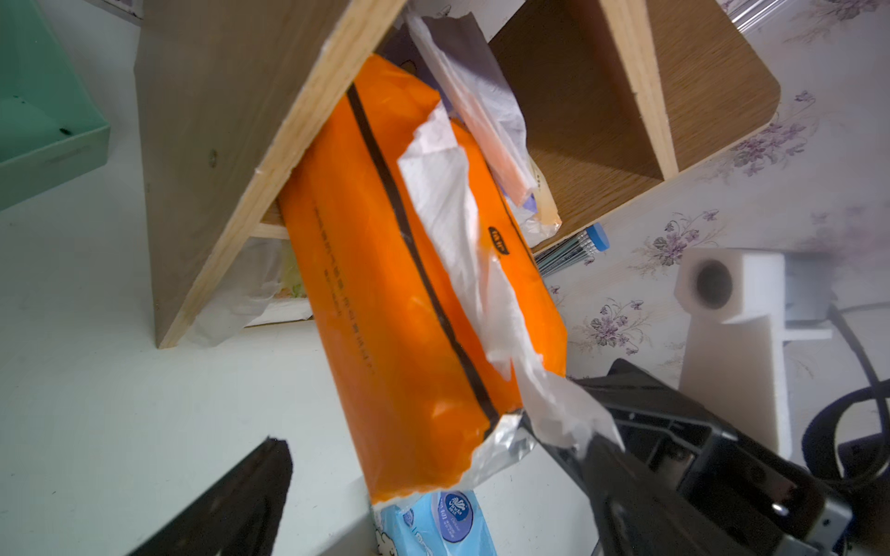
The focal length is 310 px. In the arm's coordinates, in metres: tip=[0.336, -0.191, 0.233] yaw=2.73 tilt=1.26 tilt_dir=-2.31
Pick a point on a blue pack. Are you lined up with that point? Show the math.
Blue pack: at (440, 527)
Going straight down, the gripper lands at: (422, 454)
Offset right in the picture: about 0.185 m
Offset up in the picture: about -0.017 m
Picture right, in the arm's axes = (cos(yaw), sin(yaw)) = (cos(2.73), sin(2.73)) = (-0.916, 0.400)
Picture up, in the arm's axes = (-sin(yaw), cos(yaw)) = (-0.400, -0.916)
Move = offset right * picture right + offset up * picture up = 0.185 * (-0.916, 0.400) + (-0.017) * (-0.400, -0.916) = (-0.163, 0.090) m
Target = tip + move = (0.336, -0.191) + (-0.163, 0.090) = (0.173, -0.101) m
Length of the move = sqrt((-0.163)^2 + 0.090^2) = 0.186 m
Lined up (within 0.02 m)? 0.186 >= 0.02, so no
